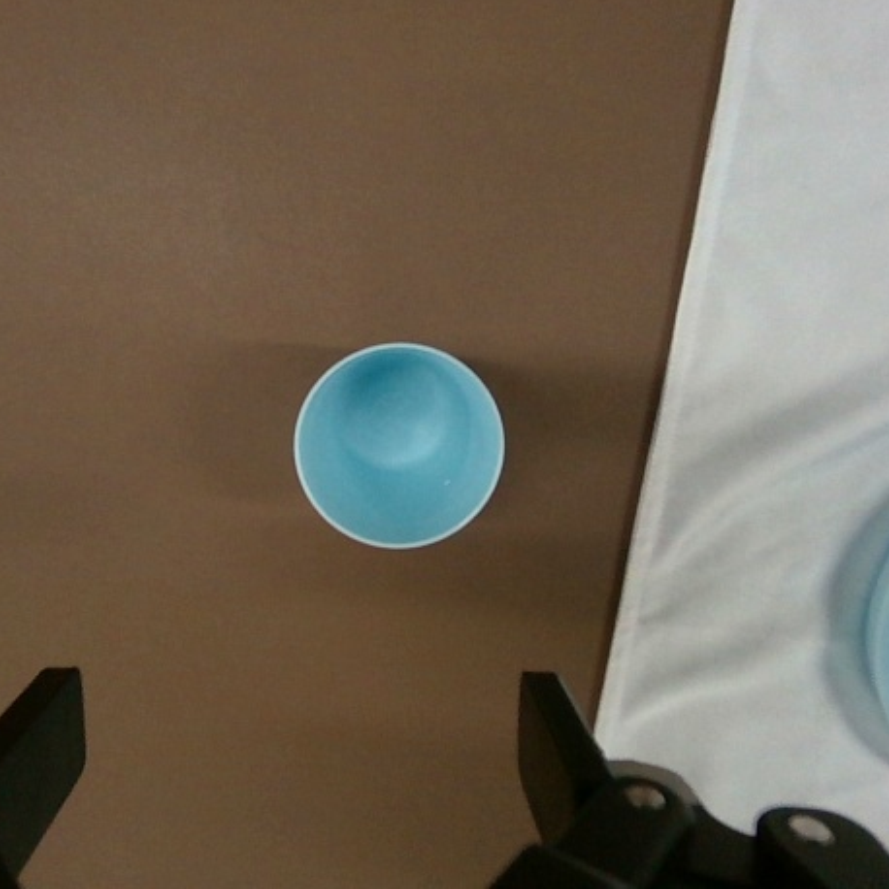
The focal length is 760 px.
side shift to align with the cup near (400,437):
Right by 1.4 inches.
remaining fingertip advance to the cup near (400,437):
7.8 inches.
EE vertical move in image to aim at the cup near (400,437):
Up.
